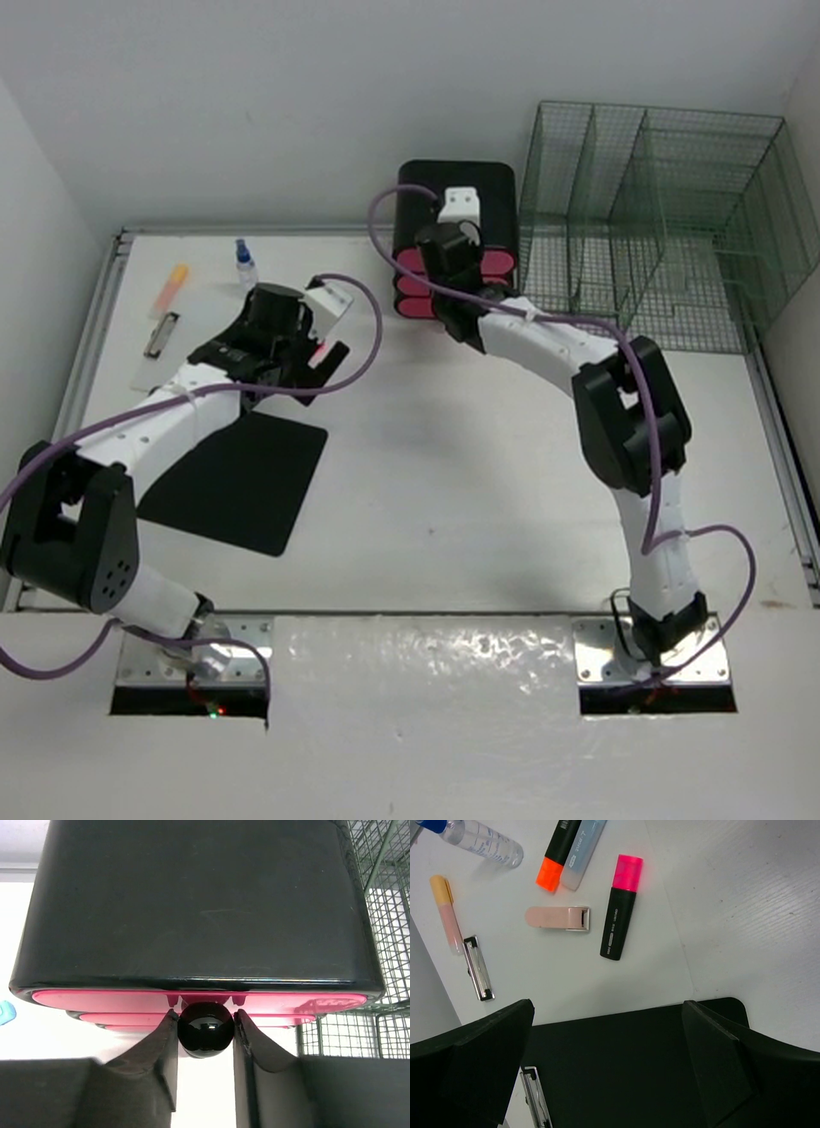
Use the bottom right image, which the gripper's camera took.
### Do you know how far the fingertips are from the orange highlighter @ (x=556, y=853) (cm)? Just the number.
20.3

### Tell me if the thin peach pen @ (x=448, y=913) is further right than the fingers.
No

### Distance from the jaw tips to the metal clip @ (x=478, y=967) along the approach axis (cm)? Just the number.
16.3

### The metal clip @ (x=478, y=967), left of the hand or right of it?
left

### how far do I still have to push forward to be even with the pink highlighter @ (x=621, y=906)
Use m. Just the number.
0.131

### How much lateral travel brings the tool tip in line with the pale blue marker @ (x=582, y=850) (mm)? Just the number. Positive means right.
-31

